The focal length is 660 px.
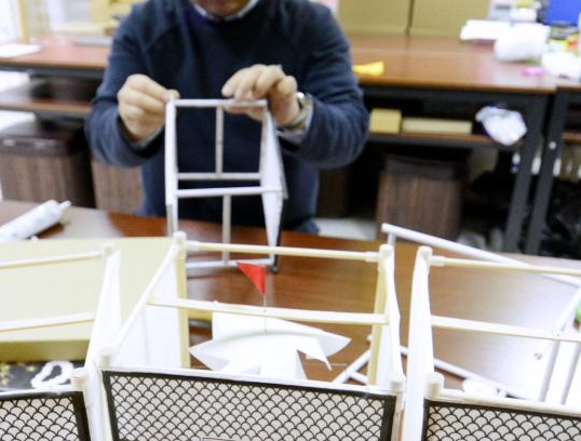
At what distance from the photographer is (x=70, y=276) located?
94 centimetres

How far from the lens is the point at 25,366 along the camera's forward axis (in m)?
0.81

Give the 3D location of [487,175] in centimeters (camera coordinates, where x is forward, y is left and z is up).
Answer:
(315, -89, 20)

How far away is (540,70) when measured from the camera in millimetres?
2533

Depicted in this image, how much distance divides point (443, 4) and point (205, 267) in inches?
97.3

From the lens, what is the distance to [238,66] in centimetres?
157

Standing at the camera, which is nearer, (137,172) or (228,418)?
(228,418)

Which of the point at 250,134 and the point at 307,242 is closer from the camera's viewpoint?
the point at 307,242

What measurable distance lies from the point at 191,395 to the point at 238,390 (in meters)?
0.03

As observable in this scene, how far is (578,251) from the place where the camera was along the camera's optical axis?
8.77 ft

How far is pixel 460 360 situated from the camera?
885 millimetres

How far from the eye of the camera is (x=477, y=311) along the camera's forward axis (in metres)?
1.00

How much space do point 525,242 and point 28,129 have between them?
6.96 ft

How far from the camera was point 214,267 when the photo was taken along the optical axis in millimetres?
1122

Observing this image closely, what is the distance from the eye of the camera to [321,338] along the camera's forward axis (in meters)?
0.64

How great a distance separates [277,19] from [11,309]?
38.5 inches

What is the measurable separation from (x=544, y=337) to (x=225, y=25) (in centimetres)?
125

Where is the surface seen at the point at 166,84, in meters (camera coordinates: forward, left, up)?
(1.60, 0.30, 0.32)

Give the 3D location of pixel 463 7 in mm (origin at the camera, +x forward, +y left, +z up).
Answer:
(3171, -777, 963)

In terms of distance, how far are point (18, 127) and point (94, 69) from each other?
500 mm

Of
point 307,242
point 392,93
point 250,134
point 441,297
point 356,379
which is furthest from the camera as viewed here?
point 392,93

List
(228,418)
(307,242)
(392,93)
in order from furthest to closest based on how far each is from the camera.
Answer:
(392,93) > (307,242) > (228,418)

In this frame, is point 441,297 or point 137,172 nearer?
point 441,297
